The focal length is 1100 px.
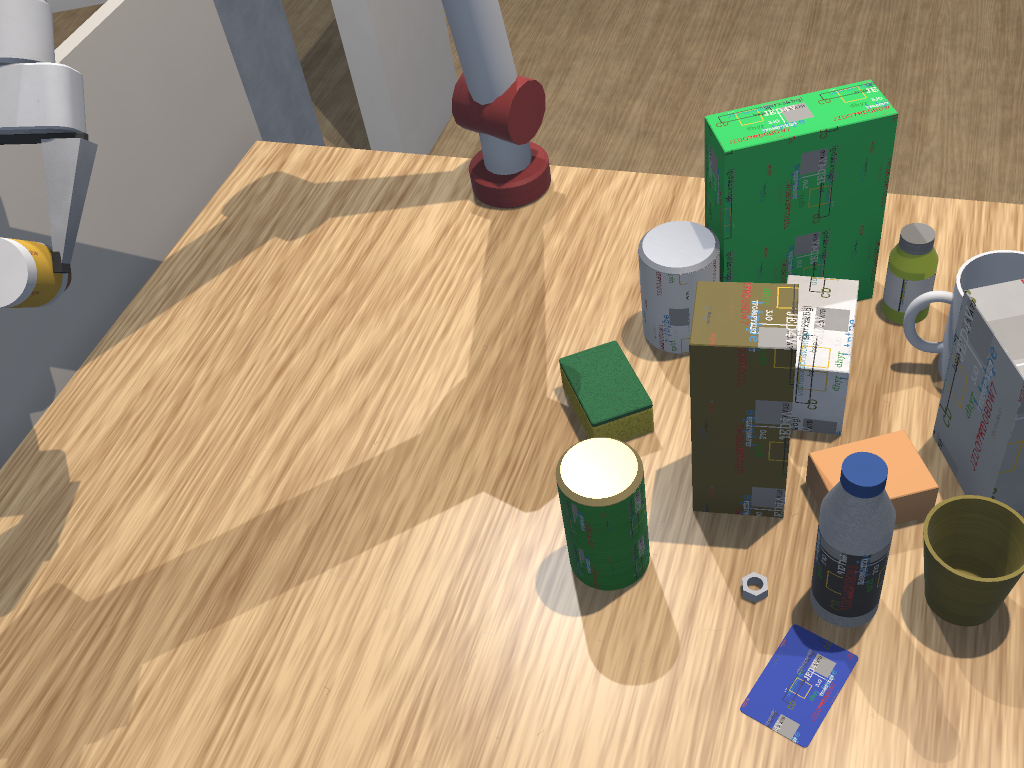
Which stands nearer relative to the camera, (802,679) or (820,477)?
(802,679)

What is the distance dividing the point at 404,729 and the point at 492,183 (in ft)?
2.07

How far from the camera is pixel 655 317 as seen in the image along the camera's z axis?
1.03 metres

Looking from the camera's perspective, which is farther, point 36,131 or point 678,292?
point 678,292

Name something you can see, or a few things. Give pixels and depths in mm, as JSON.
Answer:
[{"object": "bottle", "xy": [29, 275], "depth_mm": 747}, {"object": "card", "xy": [799, 685], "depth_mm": 812}]

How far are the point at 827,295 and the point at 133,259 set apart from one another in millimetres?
745

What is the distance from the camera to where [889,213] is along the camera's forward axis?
1.16 m

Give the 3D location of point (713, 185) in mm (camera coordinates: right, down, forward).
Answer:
(180, -177, 980)

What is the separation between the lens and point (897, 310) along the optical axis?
3.408 ft

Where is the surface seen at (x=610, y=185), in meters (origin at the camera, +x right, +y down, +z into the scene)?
(0.113, -0.227, 1.255)

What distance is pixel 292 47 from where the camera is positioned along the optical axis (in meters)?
2.23

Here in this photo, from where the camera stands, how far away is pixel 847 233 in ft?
3.31

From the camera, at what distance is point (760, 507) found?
35.82 inches

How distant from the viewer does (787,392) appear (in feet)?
2.64

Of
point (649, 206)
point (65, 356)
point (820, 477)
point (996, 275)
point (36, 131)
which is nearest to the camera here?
point (36, 131)

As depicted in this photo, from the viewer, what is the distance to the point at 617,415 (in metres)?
0.97

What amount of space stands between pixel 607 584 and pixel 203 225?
0.71 m

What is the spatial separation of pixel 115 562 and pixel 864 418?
2.225 feet
